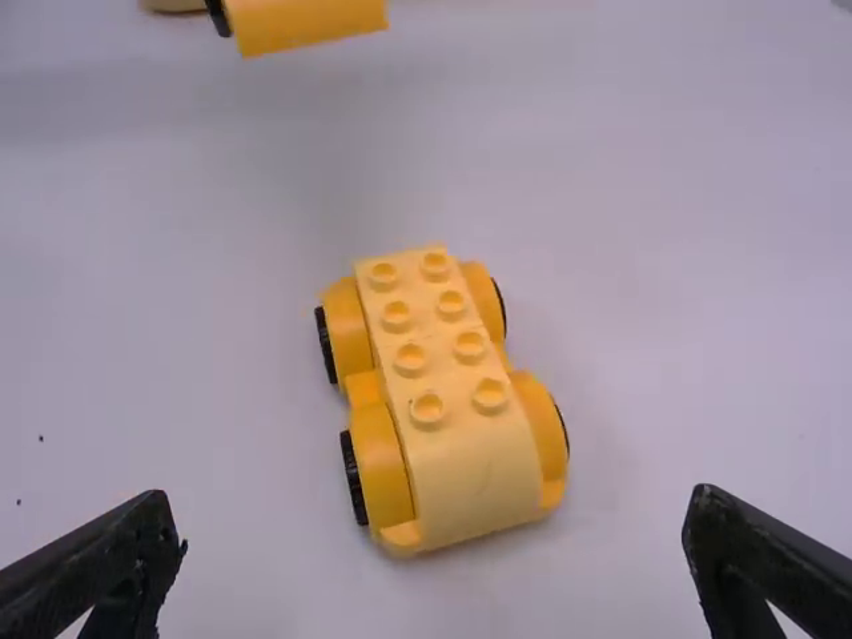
How long is the yellow assembly located at (454, 442) from one end to the other?
Probably 85 millimeters.
Who is nearer to the camera, the yellow assembly located at (454, 442) or the yellow block located at (264, 25)?
The yellow block is closest.
Is the yellow assembly located at (454, 442)'s width under 110 millimeters? Write 1 for yes and 0 for no.
1
